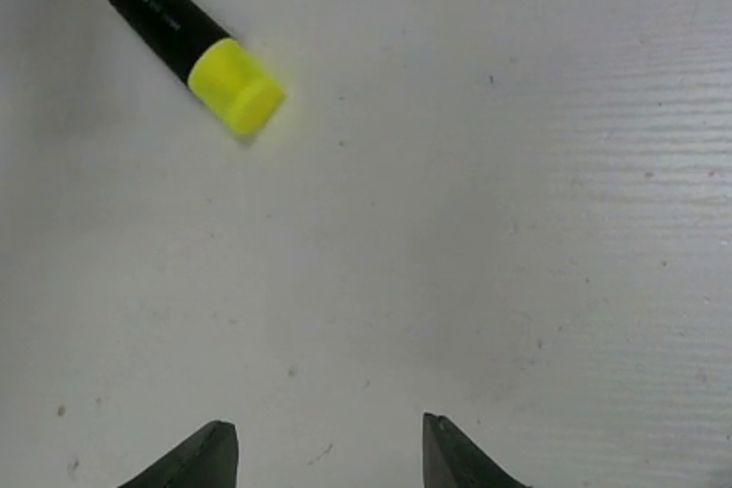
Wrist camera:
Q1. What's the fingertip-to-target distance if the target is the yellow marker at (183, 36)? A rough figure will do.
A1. Close to 0.20 m.

